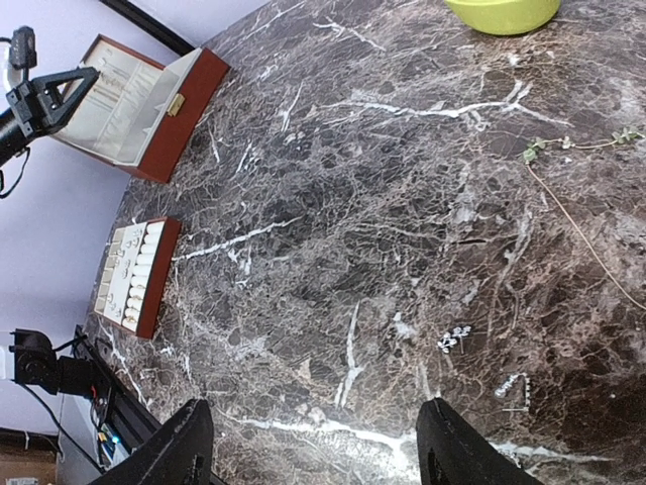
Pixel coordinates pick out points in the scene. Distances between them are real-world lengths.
What is the Euclidean distance between the spot at pixel [144, 204] and the spot at pixel [513, 98]? No need to be exact. Don't use digits. Twenty-two inches.
How far is the spot at pixel [295, 445] from the spot at pixel [71, 111]? No need to be exact. Don't use digits. Seventeen inches.
How far is the spot at pixel [199, 31] from me, looking through this camera? No need to be exact. Don't use digits. Twenty-eight inches.
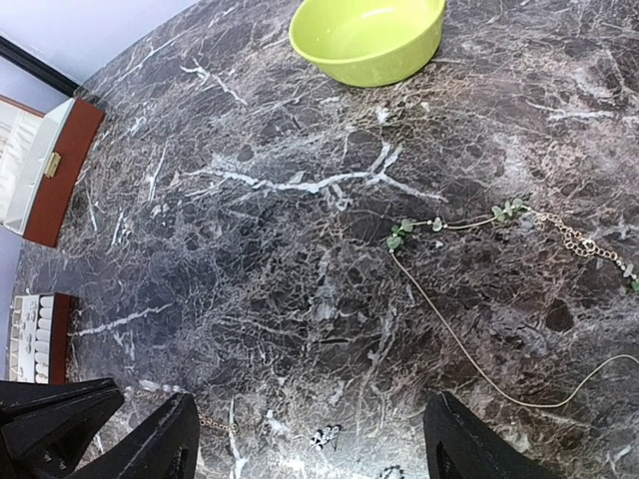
What is the Euclidean distance between the spot at pixel [91, 344] and the spot at pixel [127, 275]? No need to be exact. Don't use digits. Four inches.
How far is the spot at pixel [608, 257] from the spot at pixel [300, 203]? No need to be exact. Don't use digits. Eight inches.
How far is the spot at pixel [13, 277] from me, looking through this camera? No need to be exact. Don't use digits. Twenty inches.
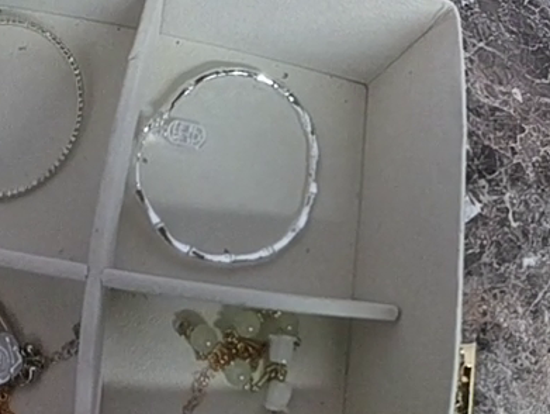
What is the Euclidean distance between the spot at pixel [438, 242] and the spot at pixel [217, 255]? No need to be exact. Don't use digits. Three inches.
How far is the spot at pixel [73, 145] from the spot at pixel [222, 207]? No need to be exact. Don't use digits. Two inches.
How far is the spot at pixel [438, 242] from me, looking through this camera? No need to be exact. Don't use digits. Five inches.
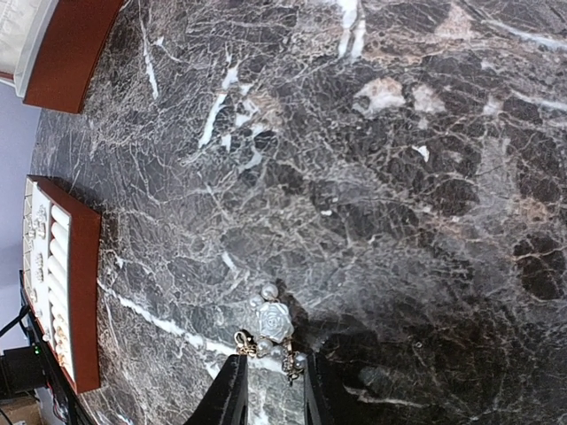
What is the Euclidean distance between the spot at pixel [93, 89] and the spot at pixel [281, 136]? No need to be exact. Don't use digits. Eight inches.
How far is the spot at pixel [198, 279] from the spot at pixel [124, 106]? No need to be exact. Don't use digits. Five inches.
How far is the spot at pixel [281, 136] from me, looking through this camera? No need to be exact. Don't use digits. Four inches.
